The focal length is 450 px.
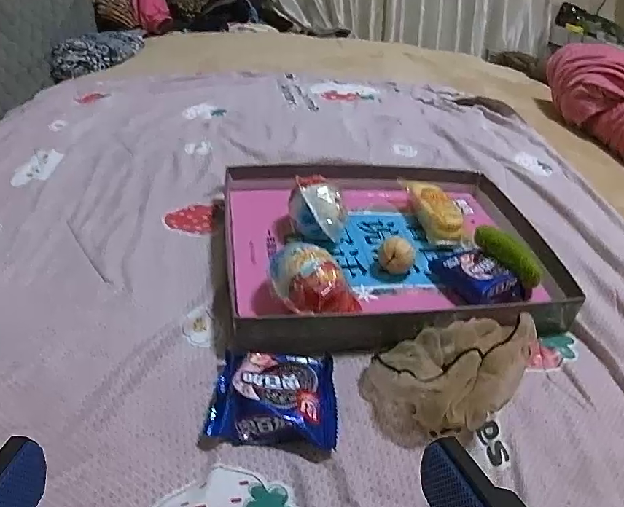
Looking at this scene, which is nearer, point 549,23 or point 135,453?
point 135,453

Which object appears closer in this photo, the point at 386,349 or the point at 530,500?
the point at 530,500

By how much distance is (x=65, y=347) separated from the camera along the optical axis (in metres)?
0.271

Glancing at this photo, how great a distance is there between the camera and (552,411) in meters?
0.272

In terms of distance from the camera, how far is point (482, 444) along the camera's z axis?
0.252 metres

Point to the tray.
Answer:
(398, 325)

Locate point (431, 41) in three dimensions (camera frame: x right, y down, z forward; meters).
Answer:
(0.803, -1.357, 2.594)

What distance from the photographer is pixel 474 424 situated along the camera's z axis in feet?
0.803

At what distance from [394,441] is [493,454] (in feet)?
0.214

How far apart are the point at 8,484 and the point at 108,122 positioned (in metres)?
0.645

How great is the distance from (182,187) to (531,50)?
316.9cm

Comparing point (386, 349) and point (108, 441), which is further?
point (386, 349)

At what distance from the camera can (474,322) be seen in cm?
28.3

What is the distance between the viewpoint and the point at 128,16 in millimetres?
1438

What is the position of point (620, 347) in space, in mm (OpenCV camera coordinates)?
(287, 73, 335)

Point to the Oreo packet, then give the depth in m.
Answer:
(274, 398), 0.246 m

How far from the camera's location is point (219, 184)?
484mm

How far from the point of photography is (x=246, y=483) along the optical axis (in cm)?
21.7

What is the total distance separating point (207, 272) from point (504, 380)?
244 mm
